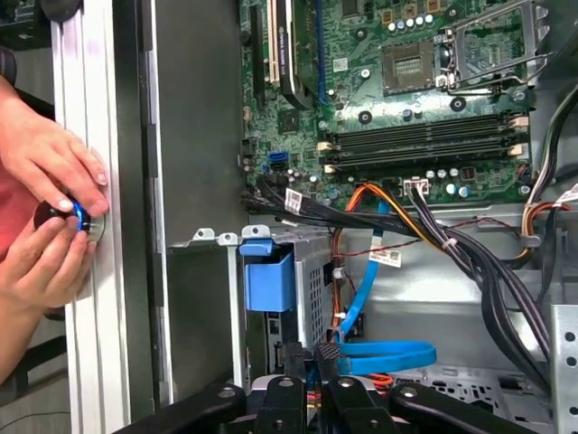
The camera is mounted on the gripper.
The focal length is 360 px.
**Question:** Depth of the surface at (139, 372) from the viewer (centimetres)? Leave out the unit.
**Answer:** 21.0

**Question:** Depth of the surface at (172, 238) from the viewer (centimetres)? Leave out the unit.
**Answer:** 22.2

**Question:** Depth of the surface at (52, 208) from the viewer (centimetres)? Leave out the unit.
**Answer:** 40.7

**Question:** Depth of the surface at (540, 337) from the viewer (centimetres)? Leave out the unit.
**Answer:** 19.0

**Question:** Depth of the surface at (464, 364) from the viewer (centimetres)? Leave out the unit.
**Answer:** 30.8

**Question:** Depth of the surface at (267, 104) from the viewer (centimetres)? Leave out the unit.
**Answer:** 35.2

